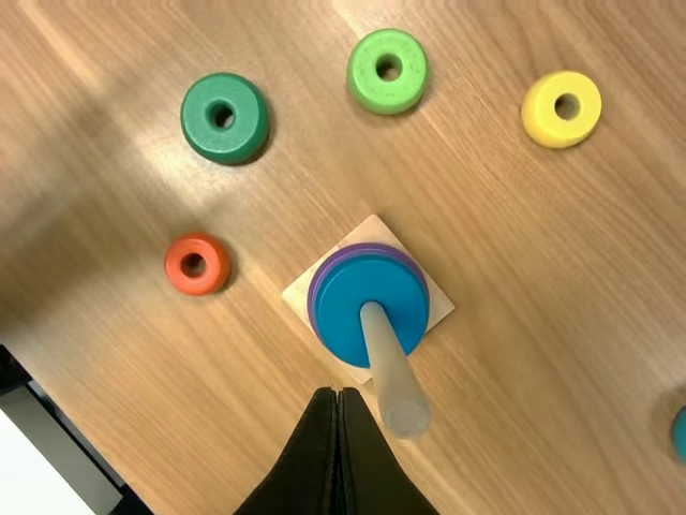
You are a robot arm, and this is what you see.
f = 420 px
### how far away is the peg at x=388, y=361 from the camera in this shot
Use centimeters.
15.0 centimeters.

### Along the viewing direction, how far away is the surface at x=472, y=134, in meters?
0.287 meters.

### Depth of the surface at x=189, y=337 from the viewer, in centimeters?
30.2 centimeters.

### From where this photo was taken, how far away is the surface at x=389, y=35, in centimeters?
26.3 centimeters.

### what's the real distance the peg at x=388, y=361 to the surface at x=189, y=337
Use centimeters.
19.8 centimeters.

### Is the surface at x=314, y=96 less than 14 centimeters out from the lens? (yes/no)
No.

